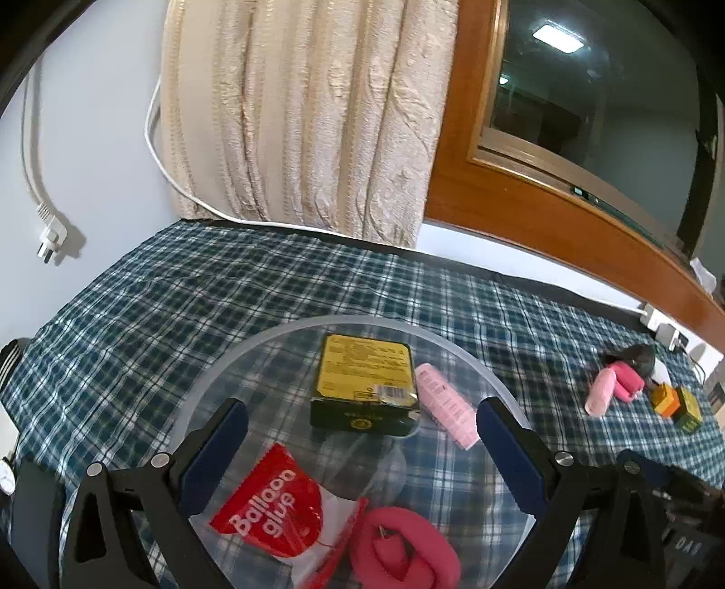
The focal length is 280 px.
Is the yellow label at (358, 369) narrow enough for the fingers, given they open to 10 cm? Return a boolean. true
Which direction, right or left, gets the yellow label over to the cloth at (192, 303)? left
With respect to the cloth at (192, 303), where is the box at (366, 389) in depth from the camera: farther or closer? closer
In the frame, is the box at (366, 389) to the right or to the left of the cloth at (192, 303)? right
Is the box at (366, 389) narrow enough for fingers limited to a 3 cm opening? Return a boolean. false
